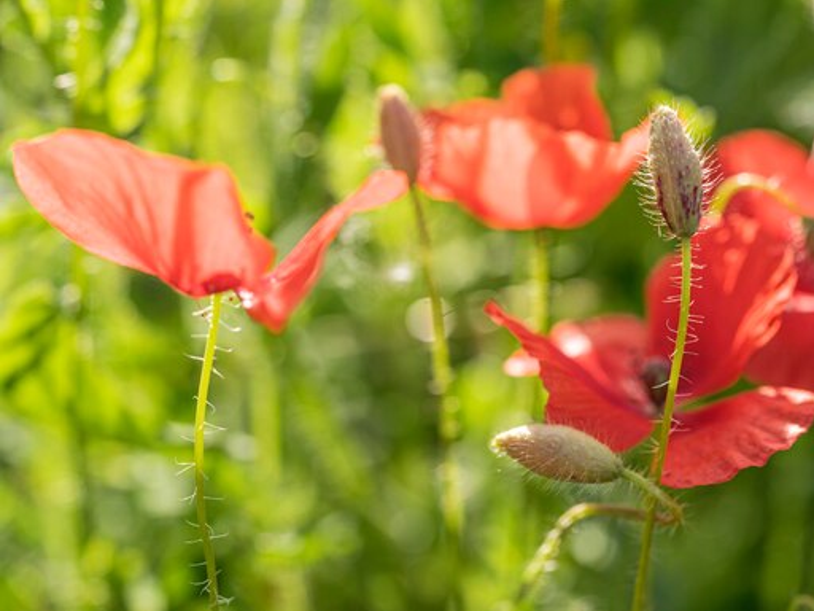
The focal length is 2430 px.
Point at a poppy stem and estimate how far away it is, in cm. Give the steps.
Pixel: (445, 403)
Edges: (414, 186), (461, 607)
Span in pixels = sqrt((461 - 414)^2 + (607 - 186)^2) = 424 px
Physical span: about 8.1 cm
Distance = focal length * physical span / span in pixels = 2430 * 8.1 / 424 = 46.4 cm
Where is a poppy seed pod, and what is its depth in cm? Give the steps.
Pixel: (674, 174)
Edges: (663, 107), (684, 237)
Span in pixels = sqrt((684 - 663)^2 + (237 - 107)^2) = 132 px
Physical span: about 2.1 cm
Distance = focal length * physical span / span in pixels = 2430 * 2.1 / 132 = 38.7 cm
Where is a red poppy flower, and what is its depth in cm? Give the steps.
Pixel: (177, 218)
Edges: (15, 171), (320, 260)
Span in pixels = sqrt((320 - 15)^2 + (260 - 171)^2) = 318 px
Physical span: about 5.4 cm
Distance = focal length * physical span / span in pixels = 2430 * 5.4 / 318 = 41.3 cm
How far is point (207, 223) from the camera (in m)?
0.412
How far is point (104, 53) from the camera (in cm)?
49.1
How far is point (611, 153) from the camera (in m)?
0.454
